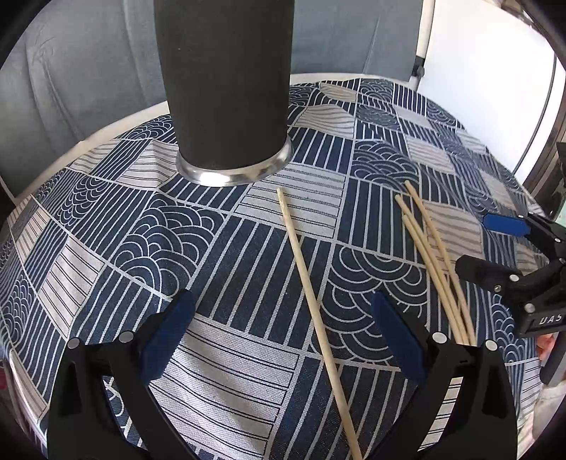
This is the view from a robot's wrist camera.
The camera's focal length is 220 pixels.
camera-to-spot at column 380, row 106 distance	12.4in
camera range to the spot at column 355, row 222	6.0in
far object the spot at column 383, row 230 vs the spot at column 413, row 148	the spot at column 413, row 148
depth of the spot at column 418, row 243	5.5in
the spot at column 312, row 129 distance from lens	9.1in
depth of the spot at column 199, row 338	4.0in
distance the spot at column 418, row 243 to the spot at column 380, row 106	11.8in
